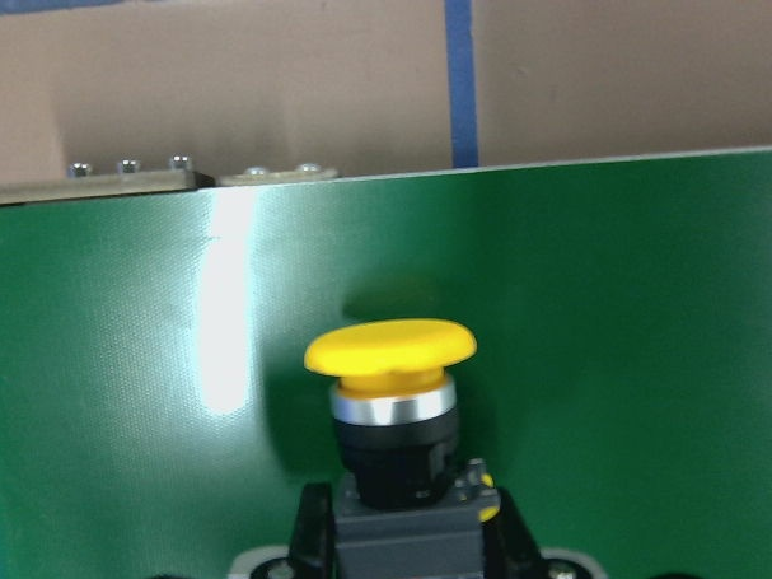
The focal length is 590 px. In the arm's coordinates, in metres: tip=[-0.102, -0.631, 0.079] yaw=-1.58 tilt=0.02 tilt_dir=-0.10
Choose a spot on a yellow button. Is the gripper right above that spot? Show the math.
Yellow button: at (386, 356)
Where the gripper would land: (414, 519)
Gap right in the image ≈ -0.007 m
Gap up in the image ≈ 0.048 m
Image right, in the arm's axes = (cos(yaw), sin(yaw)) = (cos(-1.58), sin(-1.58)) = (-0.009, -1.000)
Image up, in the arm's axes = (-sin(yaw), cos(yaw)) = (1.000, -0.009)
Move = gap right · image right + gap up · image up = -0.007 · (-0.009, -1.000) + 0.048 · (1.000, -0.009) = (0.048, 0.007) m
New position = tip + move = (-0.102, -0.631) + (0.048, 0.007) = (-0.054, -0.624) m
Length of the move = √(0.048² + 0.007²) = 0.049 m
Lined up (within 0.02 m)? 0.049 ≥ 0.02, so no
